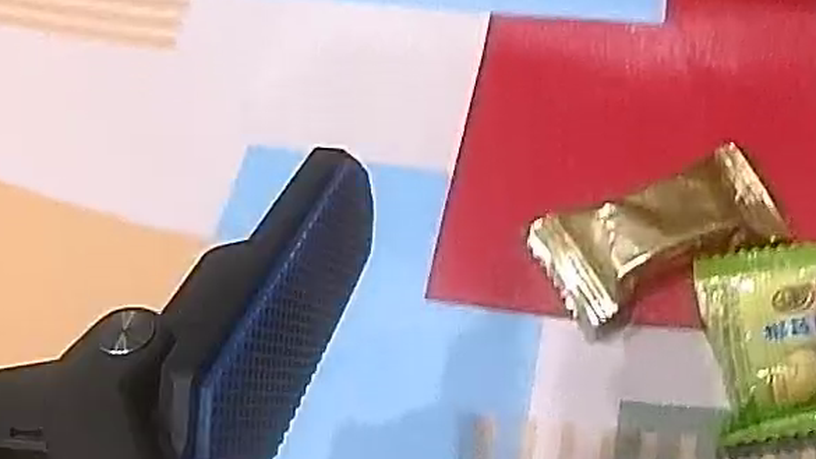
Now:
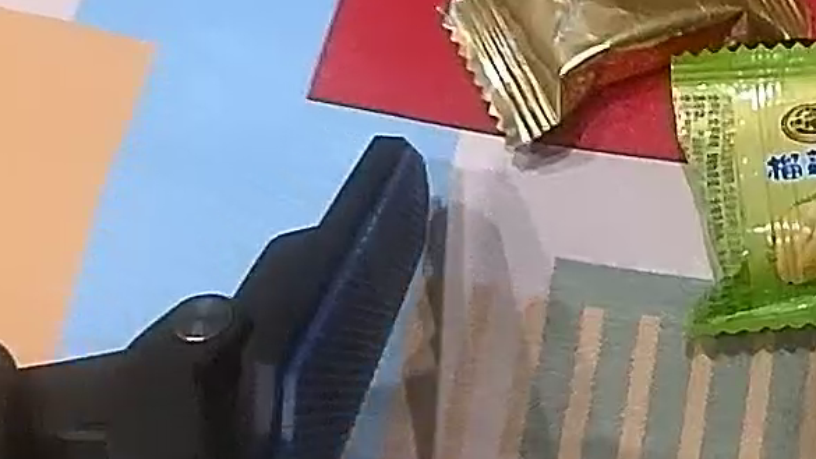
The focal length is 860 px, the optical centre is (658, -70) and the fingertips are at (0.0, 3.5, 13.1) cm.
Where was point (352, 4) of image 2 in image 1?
[451, 228]
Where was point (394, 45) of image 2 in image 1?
[488, 259]
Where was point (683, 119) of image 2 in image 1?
[703, 302]
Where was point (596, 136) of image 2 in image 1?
[642, 316]
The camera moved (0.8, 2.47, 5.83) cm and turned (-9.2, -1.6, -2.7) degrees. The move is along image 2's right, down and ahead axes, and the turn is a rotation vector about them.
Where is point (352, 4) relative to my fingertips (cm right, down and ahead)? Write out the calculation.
Same point in image 1: (451, 228)
Lens distortion: significant, but it mostly cancels in the depth
Without the rotation = (451, 228) rotated by (9.2, 1.6, 2.7) degrees = (474, 70)
Shift in x = 474 − 352 = 122 px
Pixels from centre = 474 − 658 = -184 px
Depth = (focal length × move right − pixels from centre × move ahead) ÷ shift = (860 × 0.8 − (-184) × 5.83) ÷ 122 = (688 − (-1072.72)) ÷ 122 = 1760.72 ÷ 122 = 14.4 cm
Right of the camera ≈ -5.4 cm
Down from the camera ≈ 1.3 cm
From the fingertips = (right, down, depth) − fingertips = (-5.4, 1.3, 14.4) − (0.0, 3.5, 13.1) = (-5.4, -2.2, 1.3) cm
Is that point where the fingertips would close? no
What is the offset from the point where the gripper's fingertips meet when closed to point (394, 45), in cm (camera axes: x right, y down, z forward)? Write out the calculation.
Same point in image 1: (488, 259)
Lens distortion: significant, but it mostly cancels in the depth
Without the rotation = (488, 259) rotated by (9.2, 1.6, 2.7) degrees = (509, 100)
Shift in x = 509 − 394 = 115 px
Pixels from centre = 509 − 658 = -149 px
Depth = (focal length × move right − pixels from centre × move ahead) ÷ shift = (860 × 0.8 − (-149) × 5.83) ÷ 115 = (688 − (-868.67)) ÷ 115 = 1556.67 ÷ 115 = 13.5 cm
Right of the camera = (x − centre x) × depth ÷ focal length = (394 − 658) × 13.5 ÷ 860 = -4.1 cm
Down from the camera = (y − centre y) × depth ÷ focal length = (45 − (-70)) × 13.5 ÷ 860 = 1.8 cm
From the fingertips = (right, down, depth) − fingertips = (-4.1, 1.8, 13.5) − (0.0, 3.5, 13.1) = (-4.1, -1.7, 0.4) cm
Is that point where the fingertips would close? maybe
